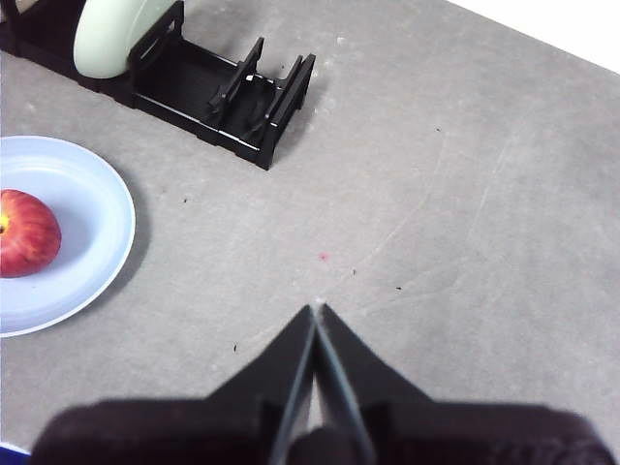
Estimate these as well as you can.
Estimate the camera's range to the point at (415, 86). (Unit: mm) 631 mm
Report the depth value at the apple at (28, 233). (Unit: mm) 356 mm
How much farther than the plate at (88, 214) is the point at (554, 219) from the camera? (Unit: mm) 145 mm
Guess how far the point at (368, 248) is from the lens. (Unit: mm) 499 mm
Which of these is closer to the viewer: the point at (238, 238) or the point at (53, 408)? the point at (53, 408)
